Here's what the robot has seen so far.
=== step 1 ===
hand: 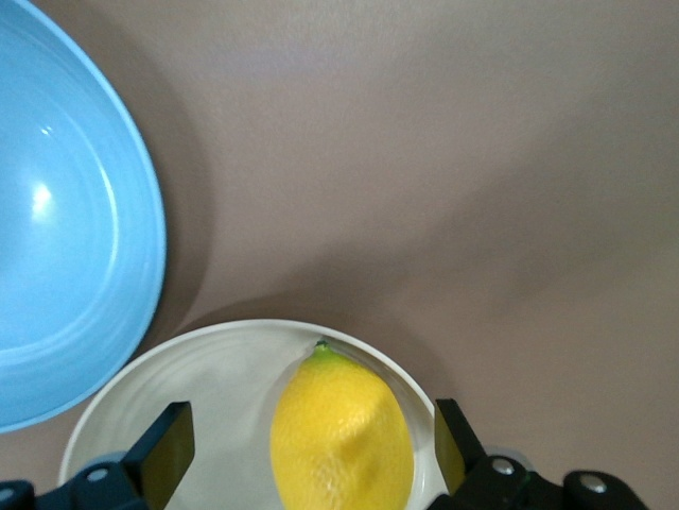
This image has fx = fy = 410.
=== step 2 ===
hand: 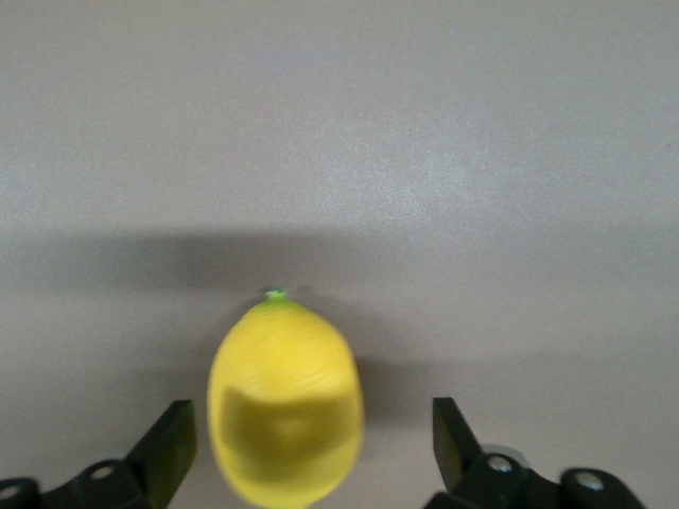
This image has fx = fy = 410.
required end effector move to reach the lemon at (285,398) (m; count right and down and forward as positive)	(-0.011, -0.007, -0.009)
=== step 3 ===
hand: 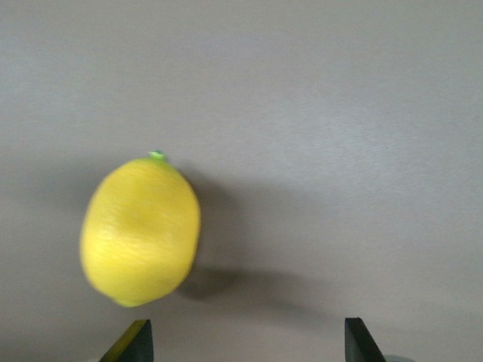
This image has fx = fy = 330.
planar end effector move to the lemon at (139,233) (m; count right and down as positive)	(-0.056, -0.045)
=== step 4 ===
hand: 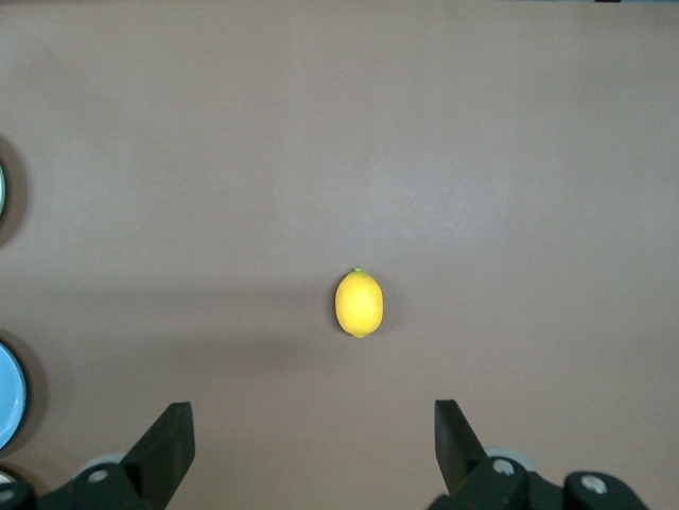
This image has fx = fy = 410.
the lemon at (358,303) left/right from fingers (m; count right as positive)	+0.036
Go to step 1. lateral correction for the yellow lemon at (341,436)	right
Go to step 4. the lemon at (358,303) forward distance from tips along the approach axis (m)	0.368
